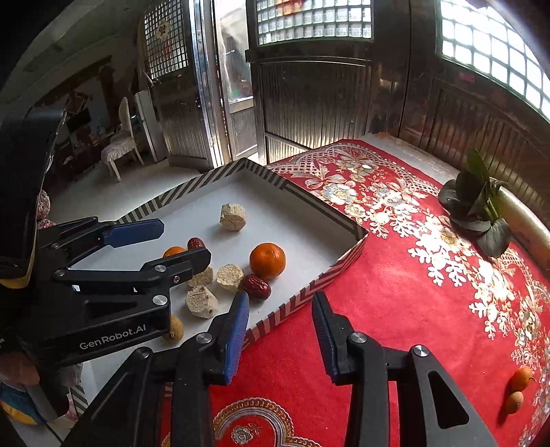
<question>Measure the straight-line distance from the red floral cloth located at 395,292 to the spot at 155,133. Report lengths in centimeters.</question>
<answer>278.9</answer>
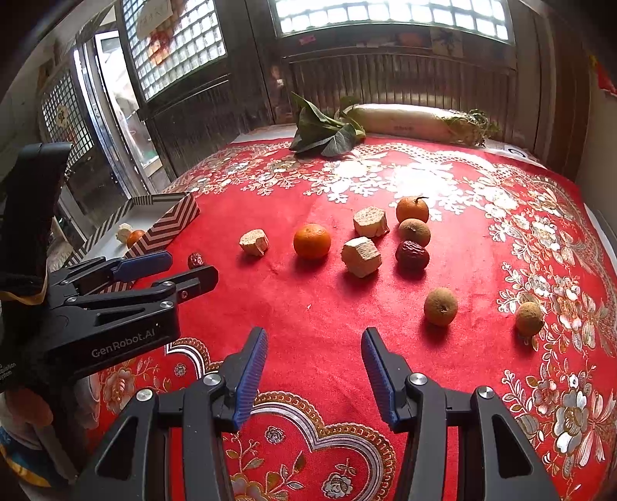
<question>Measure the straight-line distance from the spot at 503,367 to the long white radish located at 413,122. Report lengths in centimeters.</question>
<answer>42.6</answer>
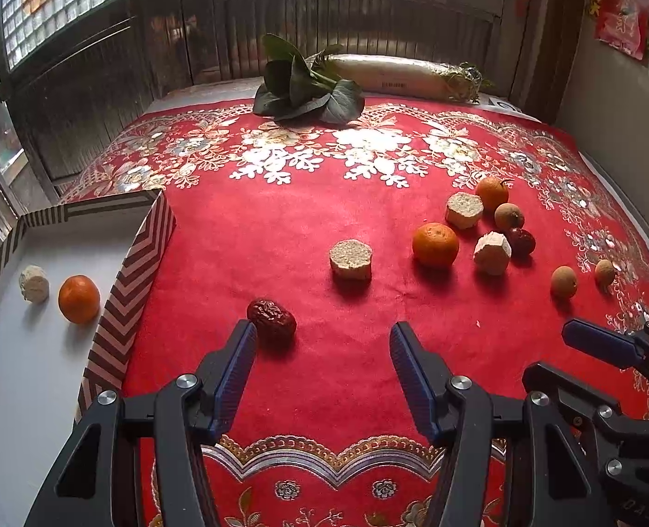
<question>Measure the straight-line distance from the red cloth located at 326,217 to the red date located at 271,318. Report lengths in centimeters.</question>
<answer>10.1</answer>
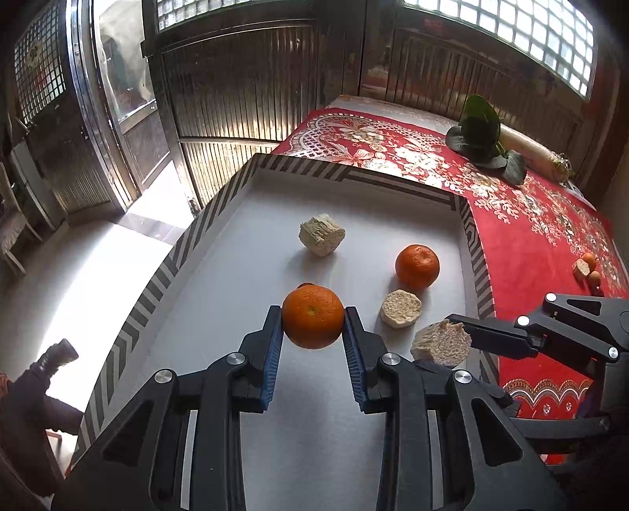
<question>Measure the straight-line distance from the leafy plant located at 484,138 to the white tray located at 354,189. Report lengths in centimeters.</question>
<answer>29.8</answer>
